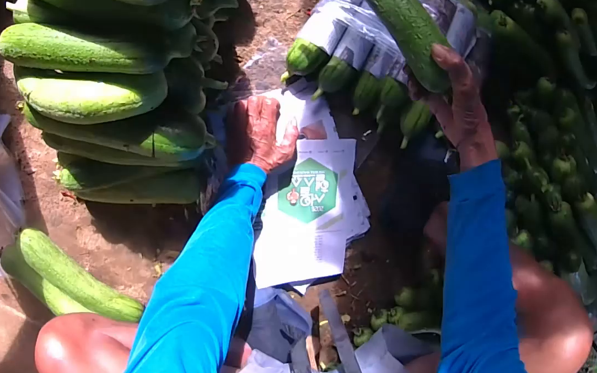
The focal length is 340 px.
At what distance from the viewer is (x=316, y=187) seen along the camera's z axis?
0.633 m

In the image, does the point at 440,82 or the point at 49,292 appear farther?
the point at 49,292

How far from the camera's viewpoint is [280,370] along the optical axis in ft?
1.587

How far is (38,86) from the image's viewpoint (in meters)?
0.293

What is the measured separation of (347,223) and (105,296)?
506mm

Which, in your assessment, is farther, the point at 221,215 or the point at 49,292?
the point at 49,292

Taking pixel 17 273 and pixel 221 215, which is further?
pixel 17 273

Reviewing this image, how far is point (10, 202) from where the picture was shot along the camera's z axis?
0.508 metres

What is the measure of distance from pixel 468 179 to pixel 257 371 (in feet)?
1.321

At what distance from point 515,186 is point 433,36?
18.01 inches

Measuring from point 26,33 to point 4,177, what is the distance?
398mm

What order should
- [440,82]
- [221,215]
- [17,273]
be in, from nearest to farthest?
[440,82], [221,215], [17,273]

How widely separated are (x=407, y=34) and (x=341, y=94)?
0.773 feet

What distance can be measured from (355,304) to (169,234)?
0.450 meters

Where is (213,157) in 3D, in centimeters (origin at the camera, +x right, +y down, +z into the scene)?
(-15.0, -5.1, 58.6)

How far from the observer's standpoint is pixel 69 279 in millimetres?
519

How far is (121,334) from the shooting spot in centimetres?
36.8

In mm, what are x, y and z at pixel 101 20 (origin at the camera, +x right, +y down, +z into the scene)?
(-196, -166, 269)

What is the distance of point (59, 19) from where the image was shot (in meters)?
0.270

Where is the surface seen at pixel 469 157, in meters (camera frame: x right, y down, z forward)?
(0.207, -0.031, 0.370)

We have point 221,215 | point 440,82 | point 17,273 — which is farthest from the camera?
point 17,273

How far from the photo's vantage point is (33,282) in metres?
0.503

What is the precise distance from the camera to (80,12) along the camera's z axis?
0.860ft
